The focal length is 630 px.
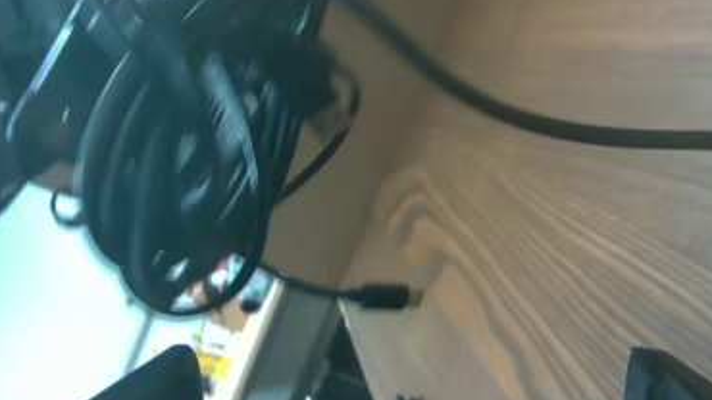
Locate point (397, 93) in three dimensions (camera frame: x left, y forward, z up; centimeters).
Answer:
(-6.3, 91.3, 15.8)

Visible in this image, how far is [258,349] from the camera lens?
86.66 inches

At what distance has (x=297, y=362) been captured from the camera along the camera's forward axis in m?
2.296

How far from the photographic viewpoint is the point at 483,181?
606 millimetres

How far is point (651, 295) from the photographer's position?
346 millimetres

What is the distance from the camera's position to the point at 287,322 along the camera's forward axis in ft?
7.317

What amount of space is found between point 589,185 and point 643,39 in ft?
0.374

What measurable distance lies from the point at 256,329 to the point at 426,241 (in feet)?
5.022

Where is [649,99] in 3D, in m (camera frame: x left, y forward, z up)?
(-0.199, 0.401, 0.068)

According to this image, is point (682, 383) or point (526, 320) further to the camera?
point (526, 320)

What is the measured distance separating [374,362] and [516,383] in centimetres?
30.1

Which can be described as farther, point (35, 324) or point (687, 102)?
point (35, 324)

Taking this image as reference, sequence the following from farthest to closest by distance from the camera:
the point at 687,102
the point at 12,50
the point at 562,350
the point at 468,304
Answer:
the point at 468,304, the point at 562,350, the point at 687,102, the point at 12,50

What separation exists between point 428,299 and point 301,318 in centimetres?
164.1

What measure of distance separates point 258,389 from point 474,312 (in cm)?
190.9

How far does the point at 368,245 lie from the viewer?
0.903 metres

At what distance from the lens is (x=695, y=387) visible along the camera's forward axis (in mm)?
76

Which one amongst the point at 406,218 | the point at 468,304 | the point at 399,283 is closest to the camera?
the point at 468,304

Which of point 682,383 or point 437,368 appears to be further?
point 437,368

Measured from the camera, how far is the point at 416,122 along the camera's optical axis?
87.7 centimetres

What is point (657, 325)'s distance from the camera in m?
0.334

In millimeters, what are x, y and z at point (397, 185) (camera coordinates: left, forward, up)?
(-60, 868, 21)

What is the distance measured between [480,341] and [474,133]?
24.6 centimetres
